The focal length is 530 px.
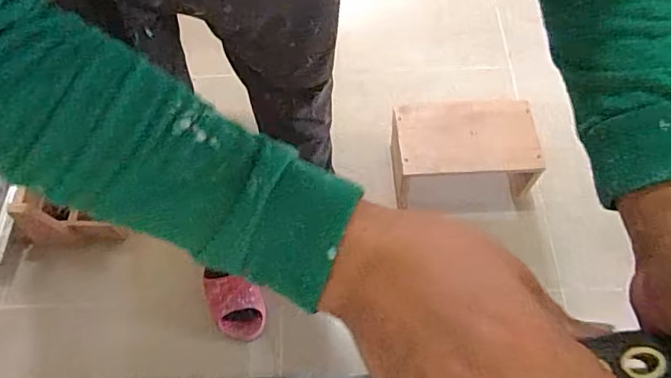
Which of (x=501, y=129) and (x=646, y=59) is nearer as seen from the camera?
(x=646, y=59)

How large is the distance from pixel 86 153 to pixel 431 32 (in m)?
1.506

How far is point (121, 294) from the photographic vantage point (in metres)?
1.358

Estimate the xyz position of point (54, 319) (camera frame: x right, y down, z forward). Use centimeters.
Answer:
(-65.3, 30.1, 125.8)

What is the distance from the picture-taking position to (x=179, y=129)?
26.3 cm

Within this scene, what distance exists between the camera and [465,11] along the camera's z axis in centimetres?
158.7

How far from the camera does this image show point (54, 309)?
1266 millimetres

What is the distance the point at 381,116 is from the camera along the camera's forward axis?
158.0cm

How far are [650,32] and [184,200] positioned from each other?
24.9cm

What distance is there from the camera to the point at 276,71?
0.762m

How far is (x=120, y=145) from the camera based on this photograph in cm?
25.6

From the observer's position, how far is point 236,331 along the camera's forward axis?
44.07 inches

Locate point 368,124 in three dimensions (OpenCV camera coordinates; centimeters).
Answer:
(10.1, -19.7, 157.9)

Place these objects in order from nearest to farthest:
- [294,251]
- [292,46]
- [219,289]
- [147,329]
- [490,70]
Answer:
1. [294,251]
2. [292,46]
3. [219,289]
4. [147,329]
5. [490,70]

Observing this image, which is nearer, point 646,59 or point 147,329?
point 646,59

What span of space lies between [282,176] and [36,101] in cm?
12.1

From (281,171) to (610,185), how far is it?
0.176 m

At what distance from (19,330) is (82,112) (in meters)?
1.168

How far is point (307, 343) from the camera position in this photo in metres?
1.143

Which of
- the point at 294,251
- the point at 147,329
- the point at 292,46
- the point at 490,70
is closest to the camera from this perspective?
the point at 294,251

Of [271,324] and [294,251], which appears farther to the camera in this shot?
[271,324]

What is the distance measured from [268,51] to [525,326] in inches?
24.15

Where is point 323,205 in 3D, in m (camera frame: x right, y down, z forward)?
(-0.006, 0.007, 0.253)
